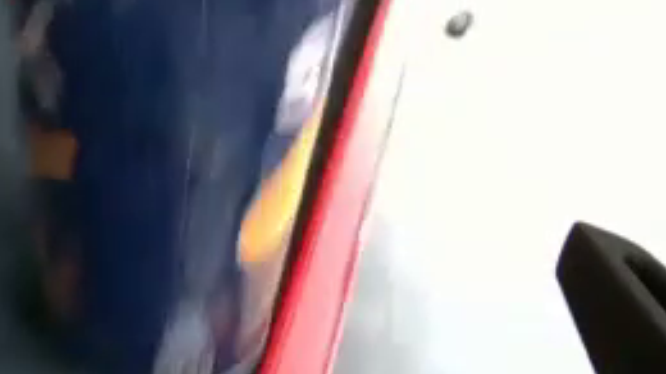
Input: Could you work out the distance between the point at column 441, row 70 and the can at column 167, row 96?
Output: 1.714 m.
Input: As seen in the photo, which lies farther from the camera: the point at column 400, row 19 or the can at column 167, row 96?
Output: The point at column 400, row 19.
Input: which is nearer, the point at column 441, row 70 or the point at column 664, row 308
Output: The point at column 664, row 308.
